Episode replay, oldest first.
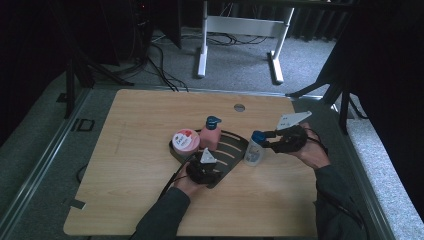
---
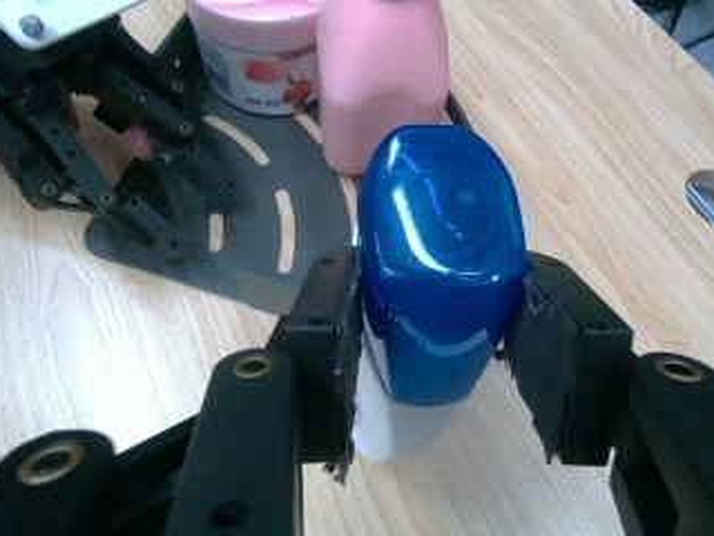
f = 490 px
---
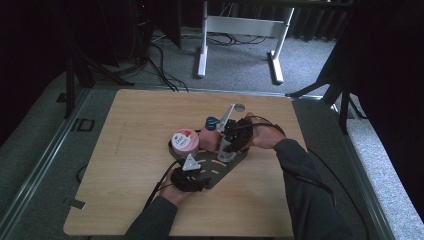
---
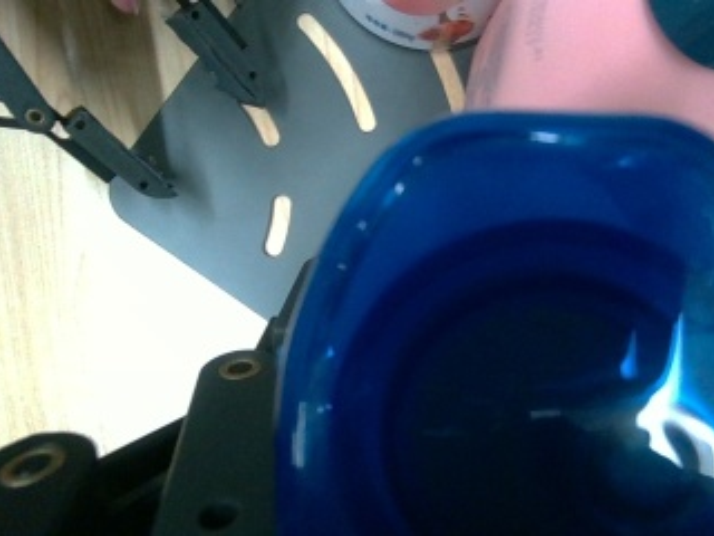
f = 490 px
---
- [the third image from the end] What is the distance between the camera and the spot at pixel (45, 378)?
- 23.9 cm
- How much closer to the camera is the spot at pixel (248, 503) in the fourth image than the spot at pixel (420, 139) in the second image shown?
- 5.5 cm
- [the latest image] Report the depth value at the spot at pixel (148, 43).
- 20.5 cm
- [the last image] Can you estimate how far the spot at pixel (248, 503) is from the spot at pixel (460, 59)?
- 19.7 cm
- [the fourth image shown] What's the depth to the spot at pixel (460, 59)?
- 20.4 cm
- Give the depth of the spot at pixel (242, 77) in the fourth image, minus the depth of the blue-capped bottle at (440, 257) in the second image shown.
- 9.0 cm
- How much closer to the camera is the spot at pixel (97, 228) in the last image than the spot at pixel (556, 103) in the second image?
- 13.5 cm
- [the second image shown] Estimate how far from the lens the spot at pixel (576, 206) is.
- 29.9 cm
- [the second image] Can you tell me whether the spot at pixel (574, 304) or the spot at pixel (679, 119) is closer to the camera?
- The spot at pixel (574, 304)
